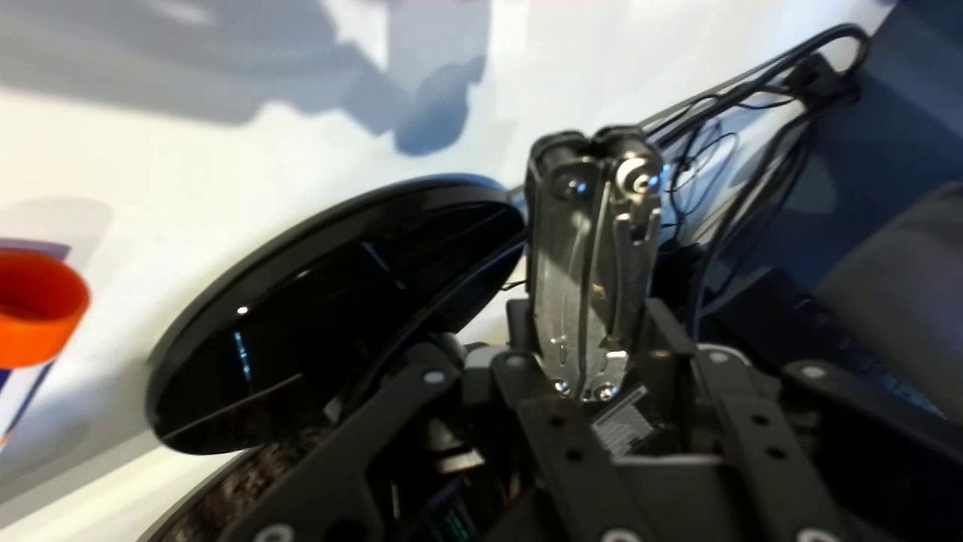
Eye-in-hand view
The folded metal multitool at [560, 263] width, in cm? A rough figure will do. The folded metal multitool at [560, 263]: about 3 centimeters.
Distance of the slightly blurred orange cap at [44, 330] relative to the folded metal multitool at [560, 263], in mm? Around 133 millimeters, point to point.
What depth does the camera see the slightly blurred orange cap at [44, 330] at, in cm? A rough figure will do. It's 14 centimeters away.
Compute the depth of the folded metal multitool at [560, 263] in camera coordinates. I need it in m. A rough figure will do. Estimated at 0.15 meters.
